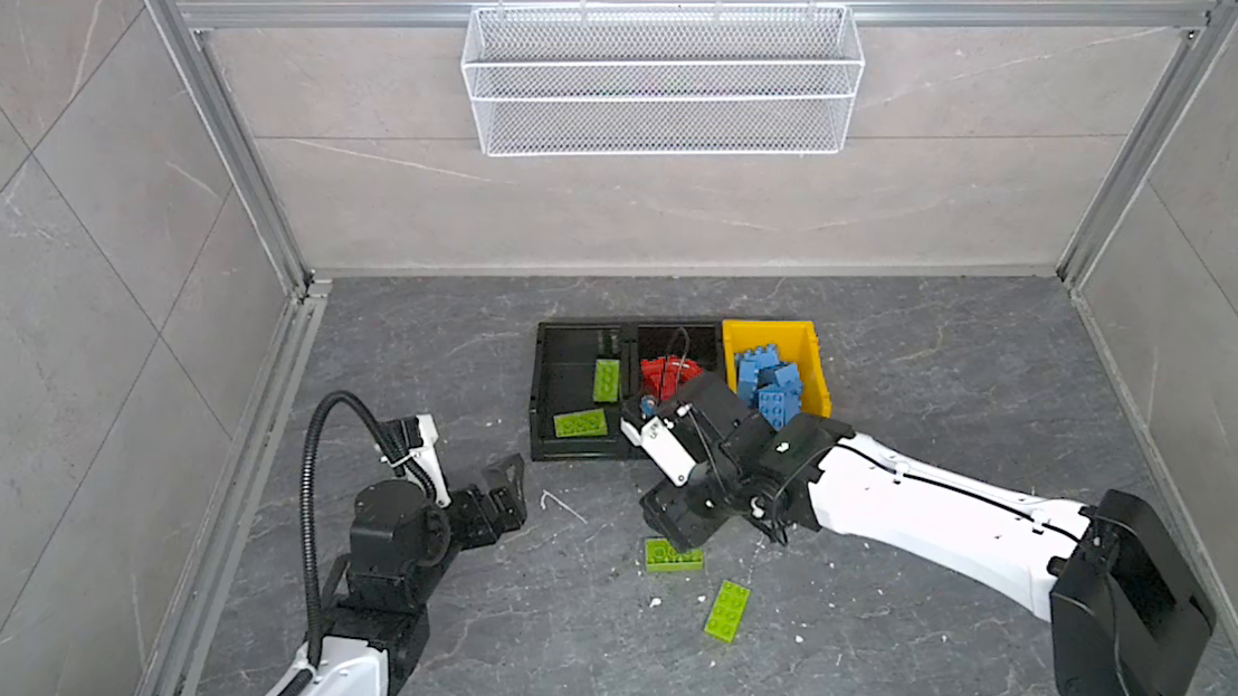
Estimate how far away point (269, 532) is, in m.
0.973
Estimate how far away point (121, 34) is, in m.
0.873
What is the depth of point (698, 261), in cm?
126.1
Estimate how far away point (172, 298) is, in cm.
95.8
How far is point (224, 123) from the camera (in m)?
1.028
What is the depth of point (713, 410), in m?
0.671
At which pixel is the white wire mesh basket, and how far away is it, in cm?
(561, 95), 102.5 cm
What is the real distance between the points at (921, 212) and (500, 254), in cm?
63.1
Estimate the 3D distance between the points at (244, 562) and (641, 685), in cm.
48.4
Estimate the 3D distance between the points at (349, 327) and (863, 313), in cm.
74.5
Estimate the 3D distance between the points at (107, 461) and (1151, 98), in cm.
129.6
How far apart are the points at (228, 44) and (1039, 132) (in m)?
1.036
